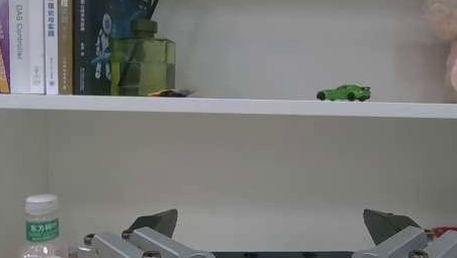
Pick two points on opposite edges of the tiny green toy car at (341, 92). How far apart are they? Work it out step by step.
Actual span ≈ 7.7 cm
Edges: (318, 92), (370, 92)
Apparent span = 370 − 318 = 52 px
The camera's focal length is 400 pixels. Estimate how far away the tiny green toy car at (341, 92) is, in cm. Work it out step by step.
Distance = focal length × actual span / apparent span = 400 × 7.7 / 52 = 59.2 cm
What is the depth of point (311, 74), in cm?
73.7
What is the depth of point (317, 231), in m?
0.757
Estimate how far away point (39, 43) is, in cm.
55.1
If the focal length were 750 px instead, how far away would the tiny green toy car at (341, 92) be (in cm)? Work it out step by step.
Distance = focal length × actual span / apparent span = 750 × 7.7 / 52 = 111.1 cm
